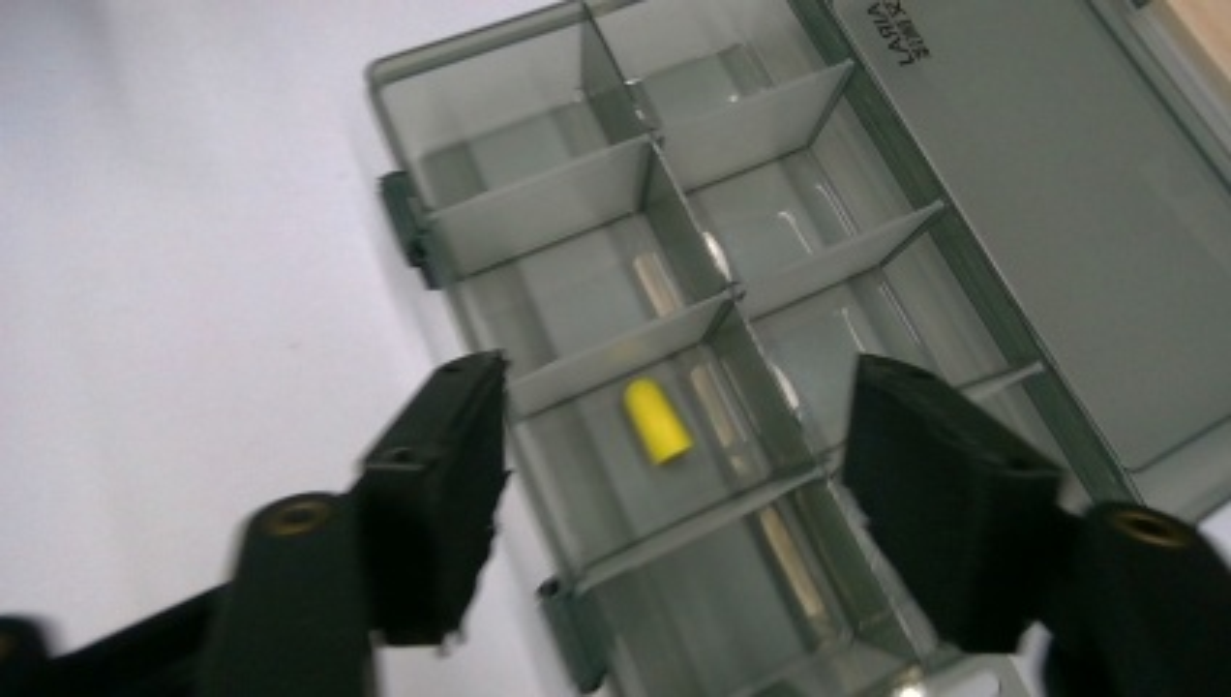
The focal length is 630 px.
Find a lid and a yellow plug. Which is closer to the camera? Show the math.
Lid: at (1046, 219), depth ≈ 20.9 cm
Yellow plug: at (657, 422), depth ≈ 17.6 cm
Depths: 17.6 < 20.9
Closer: yellow plug
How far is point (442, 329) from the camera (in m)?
0.20
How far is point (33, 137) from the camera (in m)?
0.21
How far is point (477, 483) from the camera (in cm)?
8.2
